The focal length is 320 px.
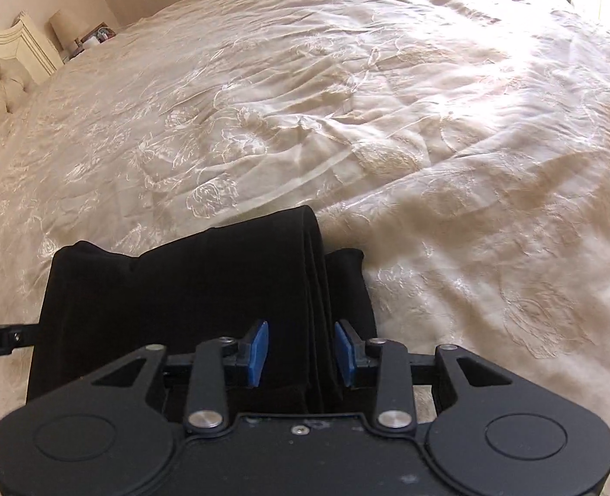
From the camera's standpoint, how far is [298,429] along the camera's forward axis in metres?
0.055

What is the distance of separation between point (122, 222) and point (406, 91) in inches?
14.09

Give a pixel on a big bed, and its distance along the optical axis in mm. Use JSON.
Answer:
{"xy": [379, 115], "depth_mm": 306}

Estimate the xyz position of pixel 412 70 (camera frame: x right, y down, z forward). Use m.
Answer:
(0.131, -0.214, 0.332)

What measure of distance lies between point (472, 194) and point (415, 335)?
11.6cm

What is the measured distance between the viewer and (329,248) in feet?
0.800

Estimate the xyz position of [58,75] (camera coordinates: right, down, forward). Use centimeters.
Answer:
(-104.3, -73.0, 91.5)

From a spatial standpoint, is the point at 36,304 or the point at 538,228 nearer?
the point at 538,228

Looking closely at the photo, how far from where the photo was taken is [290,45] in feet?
1.441

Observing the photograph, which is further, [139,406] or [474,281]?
[474,281]

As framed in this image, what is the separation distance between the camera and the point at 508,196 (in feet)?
0.693

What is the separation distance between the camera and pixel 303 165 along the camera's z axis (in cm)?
29.3

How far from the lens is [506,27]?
353 mm

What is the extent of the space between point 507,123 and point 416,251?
162 mm

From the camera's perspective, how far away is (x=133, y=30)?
102.6 centimetres

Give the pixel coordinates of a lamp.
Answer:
(63, 24)

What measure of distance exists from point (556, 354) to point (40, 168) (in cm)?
93.1

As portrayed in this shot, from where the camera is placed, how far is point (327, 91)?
35.5cm

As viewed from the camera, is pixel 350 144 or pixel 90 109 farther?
pixel 90 109
